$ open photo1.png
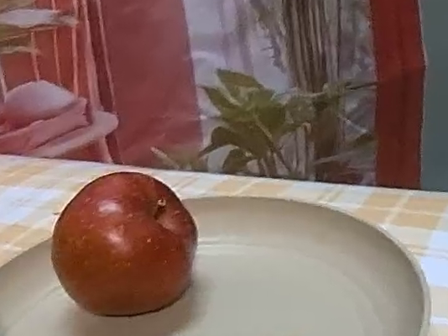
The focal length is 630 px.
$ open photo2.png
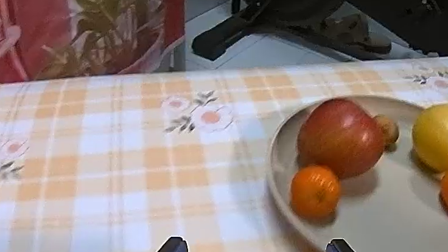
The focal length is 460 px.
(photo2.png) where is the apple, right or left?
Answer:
right
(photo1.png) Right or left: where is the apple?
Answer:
left
